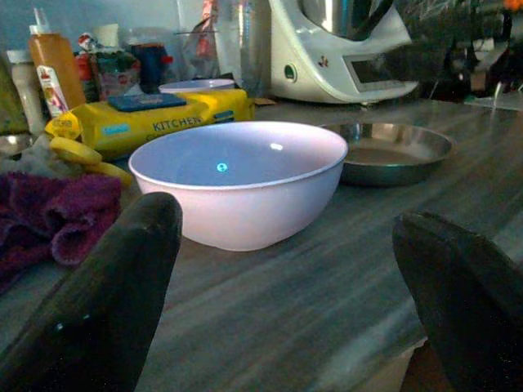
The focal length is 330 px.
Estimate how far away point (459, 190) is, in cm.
28.2
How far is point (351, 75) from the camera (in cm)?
61.2
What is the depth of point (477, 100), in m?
0.60
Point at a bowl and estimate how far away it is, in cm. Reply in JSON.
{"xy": [233, 175], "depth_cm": 28.0}
